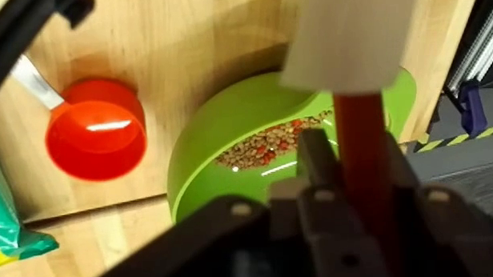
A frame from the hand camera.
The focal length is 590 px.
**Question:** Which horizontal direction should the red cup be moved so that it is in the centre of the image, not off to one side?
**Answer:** Right

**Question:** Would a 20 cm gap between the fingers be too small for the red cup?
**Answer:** No

